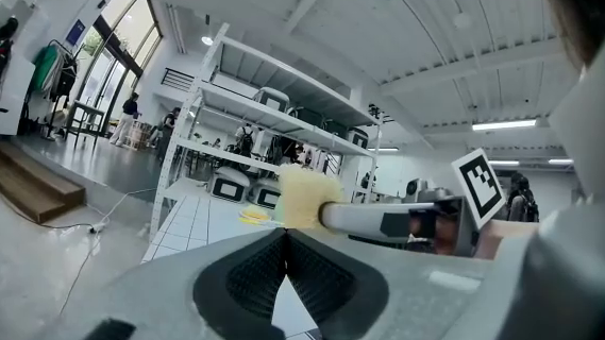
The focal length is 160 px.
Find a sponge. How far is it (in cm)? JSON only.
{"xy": [304, 190], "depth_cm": 14.9}
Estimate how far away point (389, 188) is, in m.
4.79
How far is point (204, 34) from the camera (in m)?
5.34
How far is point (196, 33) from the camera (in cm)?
531.1
